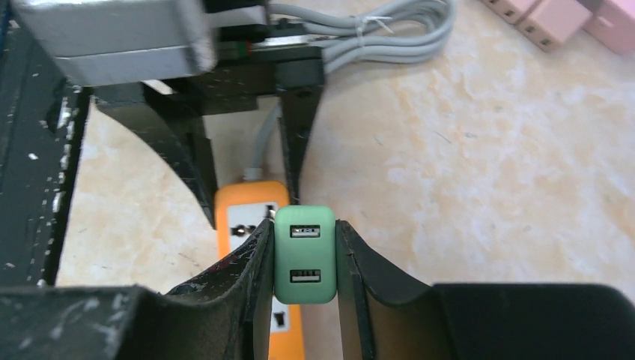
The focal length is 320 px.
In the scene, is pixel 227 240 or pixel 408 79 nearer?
pixel 227 240

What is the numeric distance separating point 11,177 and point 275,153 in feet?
0.631

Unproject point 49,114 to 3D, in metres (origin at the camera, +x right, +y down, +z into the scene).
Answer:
(-0.205, -0.052, 0.244)

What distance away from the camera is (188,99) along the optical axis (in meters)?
0.179

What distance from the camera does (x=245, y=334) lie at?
0.074 m

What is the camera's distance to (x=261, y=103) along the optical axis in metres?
0.264

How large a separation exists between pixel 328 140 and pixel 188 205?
12.0 cm

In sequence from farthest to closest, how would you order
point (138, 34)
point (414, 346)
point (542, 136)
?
point (542, 136)
point (138, 34)
point (414, 346)

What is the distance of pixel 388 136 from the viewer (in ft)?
0.885

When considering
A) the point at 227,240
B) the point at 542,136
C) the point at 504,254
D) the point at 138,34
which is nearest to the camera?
the point at 138,34

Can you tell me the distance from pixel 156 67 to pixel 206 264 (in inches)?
7.19

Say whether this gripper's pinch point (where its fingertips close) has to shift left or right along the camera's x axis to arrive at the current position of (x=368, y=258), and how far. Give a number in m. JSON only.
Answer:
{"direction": "right", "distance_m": 0.019}

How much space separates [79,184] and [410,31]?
29.8 cm

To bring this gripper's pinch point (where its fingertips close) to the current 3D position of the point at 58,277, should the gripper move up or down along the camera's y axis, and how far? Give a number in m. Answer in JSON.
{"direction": "down", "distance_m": 0.047}

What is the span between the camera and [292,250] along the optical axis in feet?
0.431

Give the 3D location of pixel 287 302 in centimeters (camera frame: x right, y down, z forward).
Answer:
(-1.2, 4.8, 13.0)

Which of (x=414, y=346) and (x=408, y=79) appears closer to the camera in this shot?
(x=414, y=346)

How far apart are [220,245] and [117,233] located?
9.0cm

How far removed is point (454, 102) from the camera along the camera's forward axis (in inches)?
11.05

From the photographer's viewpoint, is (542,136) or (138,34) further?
(542,136)

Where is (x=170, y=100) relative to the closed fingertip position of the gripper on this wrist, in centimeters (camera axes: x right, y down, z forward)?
(-7.1, -6.2, 1.5)

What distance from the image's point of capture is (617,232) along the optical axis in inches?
10.88

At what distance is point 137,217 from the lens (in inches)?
9.47

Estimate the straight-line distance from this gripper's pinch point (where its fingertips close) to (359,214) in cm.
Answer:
11.4

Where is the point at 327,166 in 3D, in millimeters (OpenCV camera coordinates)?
(8, -12, 261)

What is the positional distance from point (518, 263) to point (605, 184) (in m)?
0.112

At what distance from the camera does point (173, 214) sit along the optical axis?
9.59 inches
